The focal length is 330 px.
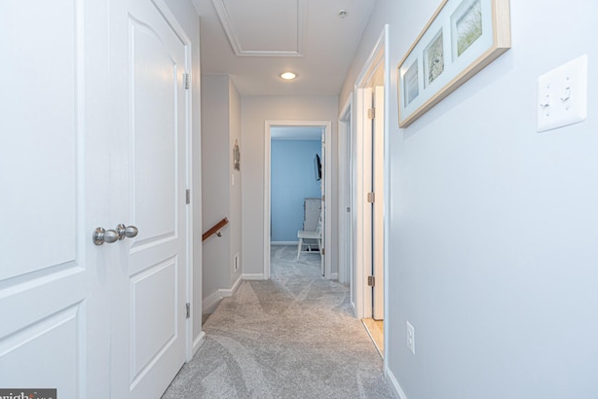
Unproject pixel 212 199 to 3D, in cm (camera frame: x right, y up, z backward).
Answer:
(-91, -1, -353)

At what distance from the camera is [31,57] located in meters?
0.85

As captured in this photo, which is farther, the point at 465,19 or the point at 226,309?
the point at 226,309

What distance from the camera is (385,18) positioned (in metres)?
1.95

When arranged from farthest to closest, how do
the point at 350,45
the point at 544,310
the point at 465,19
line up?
1. the point at 350,45
2. the point at 465,19
3. the point at 544,310

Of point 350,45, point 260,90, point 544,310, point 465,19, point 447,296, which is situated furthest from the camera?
point 260,90

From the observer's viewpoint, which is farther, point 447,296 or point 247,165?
point 247,165

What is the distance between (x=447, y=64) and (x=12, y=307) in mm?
1364

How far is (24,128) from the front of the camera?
2.74 feet

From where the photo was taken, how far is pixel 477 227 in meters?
0.93

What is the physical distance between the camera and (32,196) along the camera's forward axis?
858 mm

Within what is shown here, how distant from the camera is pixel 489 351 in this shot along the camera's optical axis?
88 cm

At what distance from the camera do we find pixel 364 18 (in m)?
2.37

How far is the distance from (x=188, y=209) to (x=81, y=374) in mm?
1086

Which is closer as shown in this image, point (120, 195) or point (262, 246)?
point (120, 195)

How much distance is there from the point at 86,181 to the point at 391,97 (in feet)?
4.80

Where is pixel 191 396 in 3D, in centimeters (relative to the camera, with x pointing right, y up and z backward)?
(-54, -99, -167)

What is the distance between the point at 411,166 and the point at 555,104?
2.85 feet

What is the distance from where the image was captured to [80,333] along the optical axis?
1040 mm

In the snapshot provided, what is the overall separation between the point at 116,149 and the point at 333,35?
1985mm

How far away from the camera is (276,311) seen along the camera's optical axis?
9.71 ft

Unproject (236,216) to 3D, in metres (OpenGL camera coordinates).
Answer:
(-0.73, -0.20, -3.87)

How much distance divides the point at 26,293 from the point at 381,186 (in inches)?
94.4
